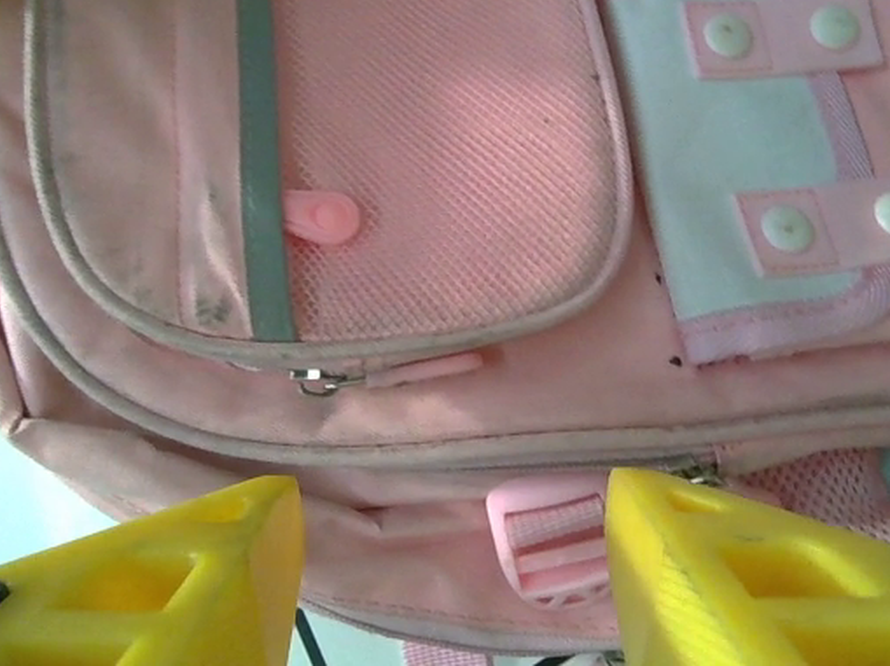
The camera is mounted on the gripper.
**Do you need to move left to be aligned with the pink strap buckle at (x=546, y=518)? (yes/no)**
no

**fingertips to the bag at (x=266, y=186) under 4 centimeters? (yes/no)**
no

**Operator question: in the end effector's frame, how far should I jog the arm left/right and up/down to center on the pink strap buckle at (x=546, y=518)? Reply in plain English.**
In gripper coordinates, pointing the fingers straight at the pink strap buckle at (x=546, y=518) calls for a shift of 1.0 inches to the right and 2.6 inches down.

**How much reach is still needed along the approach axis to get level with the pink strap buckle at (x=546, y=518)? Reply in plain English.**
The approach depth from the fingertips to the pink strap buckle at (x=546, y=518) is about 2.3 inches.

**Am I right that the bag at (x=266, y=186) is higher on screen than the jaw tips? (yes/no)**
Yes.

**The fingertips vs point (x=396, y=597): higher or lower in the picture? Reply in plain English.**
In the picture, the fingertips appear higher than point (x=396, y=597).

